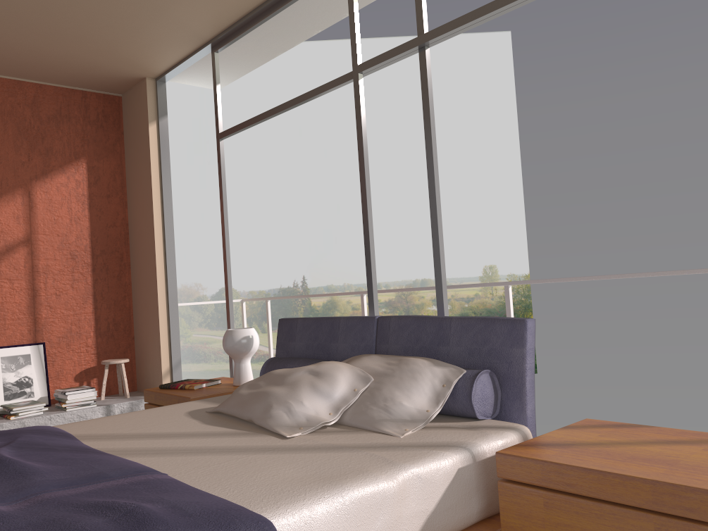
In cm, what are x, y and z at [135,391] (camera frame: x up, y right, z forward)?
(-121, -210, 600)

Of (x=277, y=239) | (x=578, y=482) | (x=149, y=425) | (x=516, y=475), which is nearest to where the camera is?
(x=578, y=482)

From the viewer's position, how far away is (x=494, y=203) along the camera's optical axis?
75.2 ft

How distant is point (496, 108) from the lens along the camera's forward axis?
2307cm

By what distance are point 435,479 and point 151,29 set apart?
414cm

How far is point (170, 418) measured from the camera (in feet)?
9.23

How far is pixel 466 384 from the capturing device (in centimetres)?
236

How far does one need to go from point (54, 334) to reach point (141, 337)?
746 mm

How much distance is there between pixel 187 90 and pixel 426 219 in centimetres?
987

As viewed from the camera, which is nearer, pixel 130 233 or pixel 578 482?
pixel 578 482

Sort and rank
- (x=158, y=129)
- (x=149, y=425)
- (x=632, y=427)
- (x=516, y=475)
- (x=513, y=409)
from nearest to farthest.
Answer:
(x=516, y=475) → (x=632, y=427) → (x=513, y=409) → (x=149, y=425) → (x=158, y=129)

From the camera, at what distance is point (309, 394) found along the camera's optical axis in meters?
2.48

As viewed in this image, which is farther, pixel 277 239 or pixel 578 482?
pixel 277 239

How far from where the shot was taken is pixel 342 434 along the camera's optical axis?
7.43 ft

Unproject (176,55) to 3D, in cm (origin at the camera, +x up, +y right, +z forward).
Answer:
(176, -149, 524)

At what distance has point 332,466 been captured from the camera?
1.86 m

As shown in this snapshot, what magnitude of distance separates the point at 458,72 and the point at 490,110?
183 centimetres

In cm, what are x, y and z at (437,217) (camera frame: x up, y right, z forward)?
(25, 45, 332)

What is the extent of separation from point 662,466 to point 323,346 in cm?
191

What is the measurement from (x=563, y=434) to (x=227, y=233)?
137 inches

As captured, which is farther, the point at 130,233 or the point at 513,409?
the point at 130,233

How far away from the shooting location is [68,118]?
578 centimetres

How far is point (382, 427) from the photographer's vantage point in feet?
7.42
